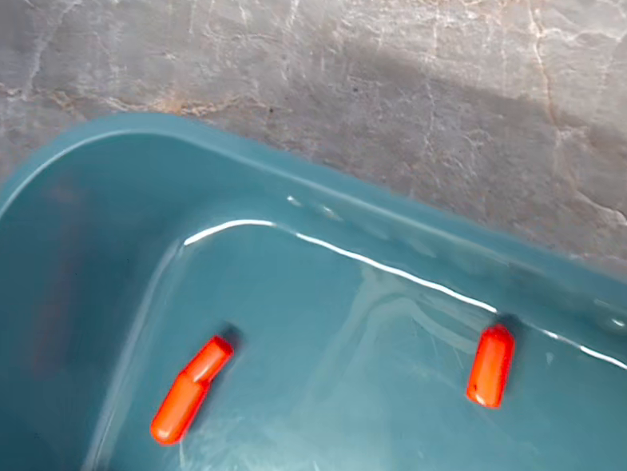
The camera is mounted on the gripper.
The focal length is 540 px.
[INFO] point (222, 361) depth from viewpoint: 20.4 cm
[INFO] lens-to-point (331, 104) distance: 20.5 cm
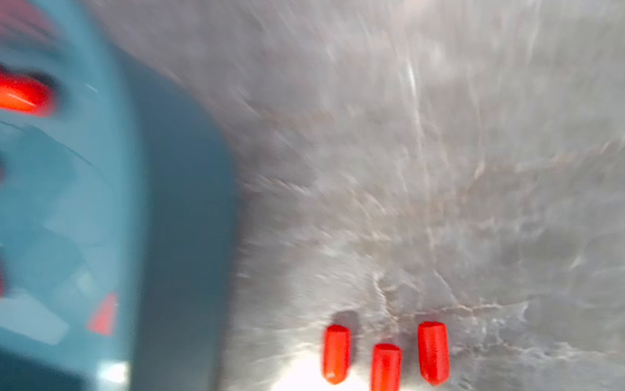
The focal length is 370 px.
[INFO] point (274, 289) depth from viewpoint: 13.6 cm
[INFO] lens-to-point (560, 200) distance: 11.1 cm
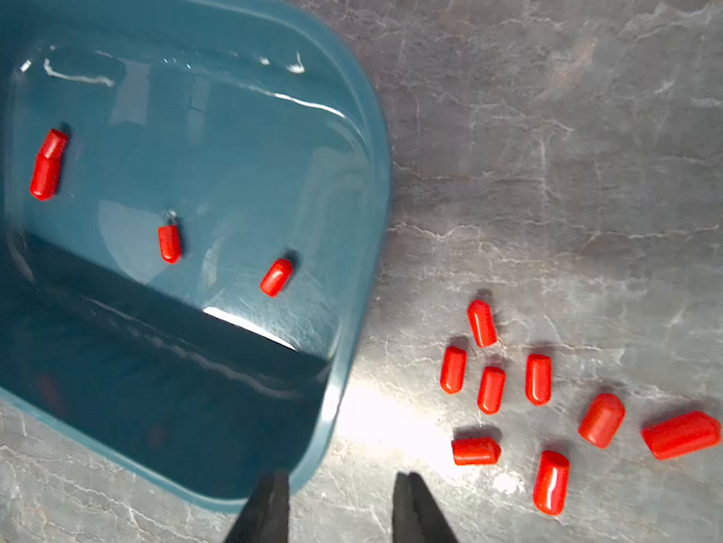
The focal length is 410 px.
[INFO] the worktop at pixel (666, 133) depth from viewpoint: 15.5 cm
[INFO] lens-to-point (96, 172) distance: 21.8 cm
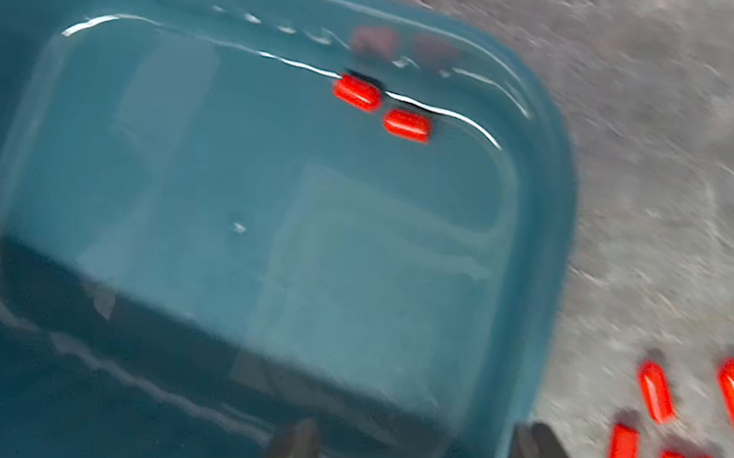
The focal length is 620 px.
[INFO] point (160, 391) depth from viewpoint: 26.3 cm
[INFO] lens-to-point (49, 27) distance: 26.9 cm
